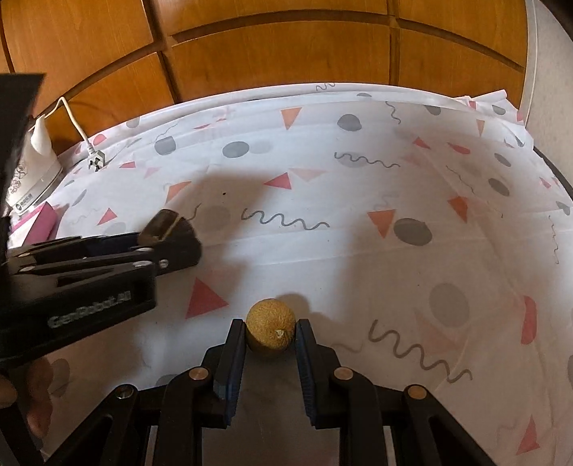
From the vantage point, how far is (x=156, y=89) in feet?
1.15

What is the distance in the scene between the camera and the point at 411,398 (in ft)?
0.19

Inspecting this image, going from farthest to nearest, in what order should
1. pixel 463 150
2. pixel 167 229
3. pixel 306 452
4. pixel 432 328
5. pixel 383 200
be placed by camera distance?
pixel 463 150 > pixel 383 200 > pixel 167 229 > pixel 432 328 > pixel 306 452

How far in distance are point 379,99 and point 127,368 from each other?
0.47m

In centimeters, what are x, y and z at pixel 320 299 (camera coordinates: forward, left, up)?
(13.8, -2.0, -3.8)

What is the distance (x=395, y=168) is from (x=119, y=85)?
47.6cm

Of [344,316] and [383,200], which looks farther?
[383,200]

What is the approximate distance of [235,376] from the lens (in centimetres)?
7.7

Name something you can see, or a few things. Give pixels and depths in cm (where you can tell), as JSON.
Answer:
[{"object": "white iron", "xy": [36, 168]}, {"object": "small round yellow-brown fruit", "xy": [270, 327], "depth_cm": 10.8}]

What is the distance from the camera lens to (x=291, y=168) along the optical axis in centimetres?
23.6

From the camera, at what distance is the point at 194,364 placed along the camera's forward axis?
113 mm

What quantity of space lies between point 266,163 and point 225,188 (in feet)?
0.17

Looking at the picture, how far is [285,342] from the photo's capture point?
4.21 inches

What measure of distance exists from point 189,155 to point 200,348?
0.23 metres

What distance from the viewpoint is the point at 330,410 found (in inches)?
2.38

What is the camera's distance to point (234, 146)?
274mm

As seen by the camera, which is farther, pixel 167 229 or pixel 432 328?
pixel 167 229

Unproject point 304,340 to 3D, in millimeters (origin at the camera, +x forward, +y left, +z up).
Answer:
(96, -8, -44)
